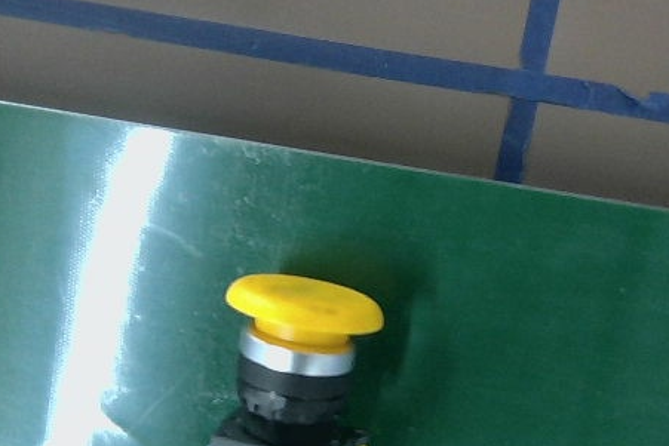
<question>Work out how far the yellow cap is from the camera's viewpoint.</question>
<answer>About 0.163 meters from the camera.</answer>
<question>How long is the yellow cap, measured along its longest visible side?</question>
<answer>About 0.039 meters, I think.</answer>
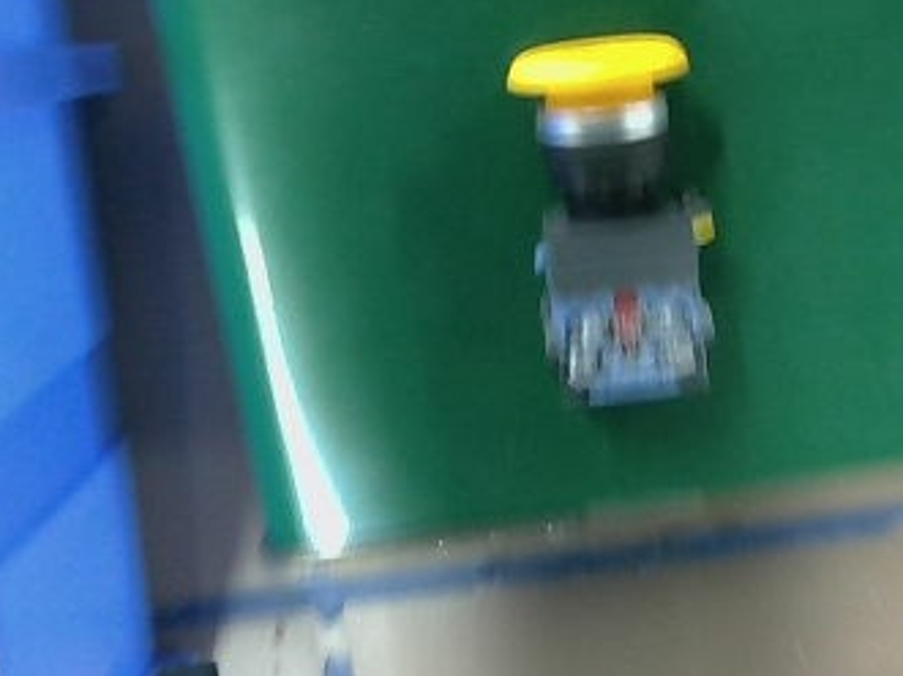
<question>Work out how far the yellow cap at (593, 69) is from the camera's viewpoint.</question>
<answer>About 0.277 meters from the camera.</answer>
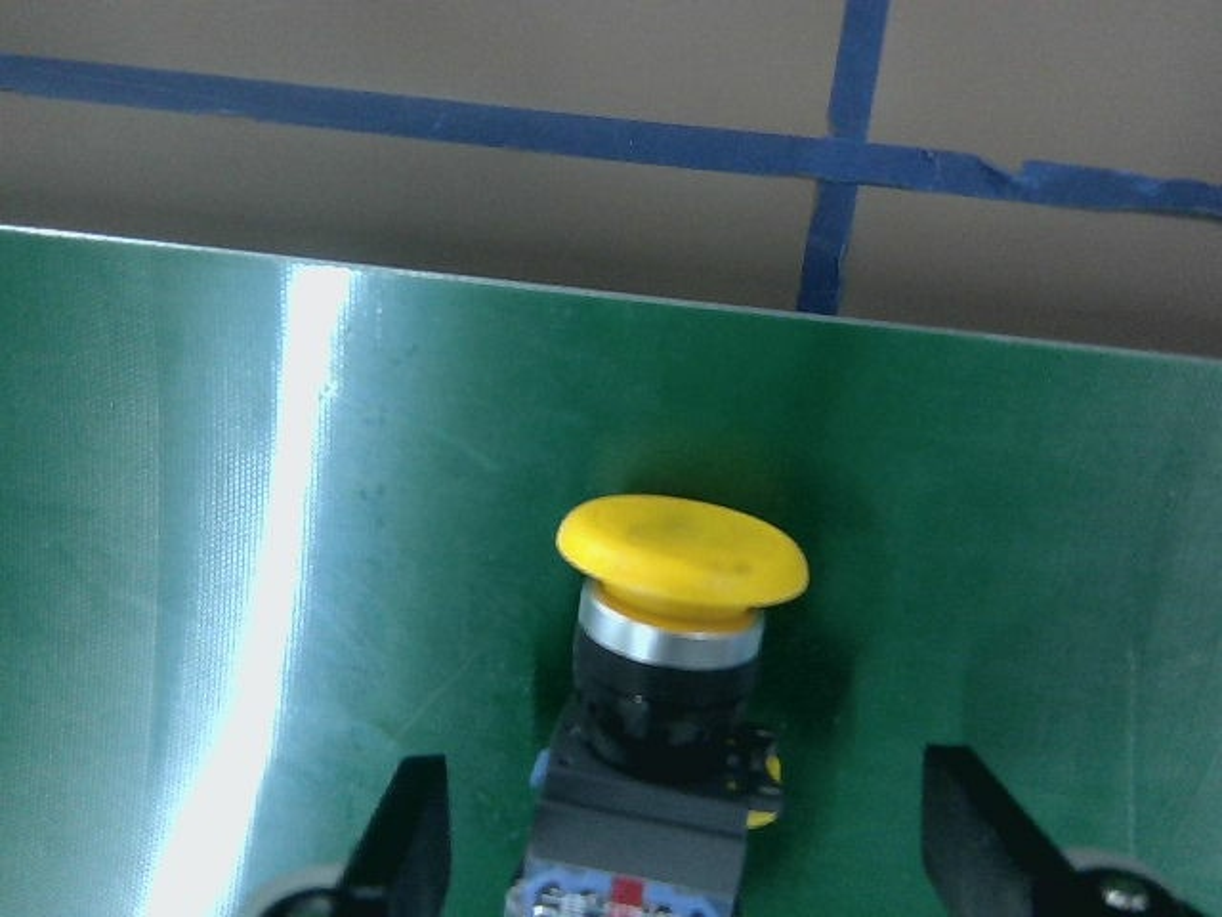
<question>Work out how far the yellow cap is from the camera's viewpoint.</question>
<answer>About 0.141 meters from the camera.</answer>
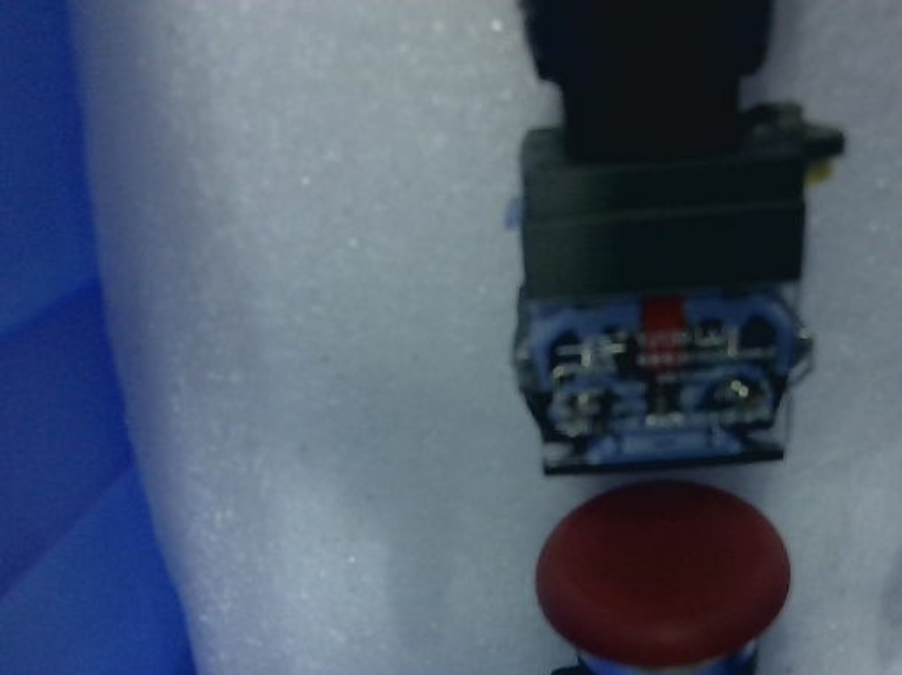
<question>Work out how far the red button at (663, 574) is from the camera's viewpoint.</question>
<answer>About 0.124 meters from the camera.</answer>
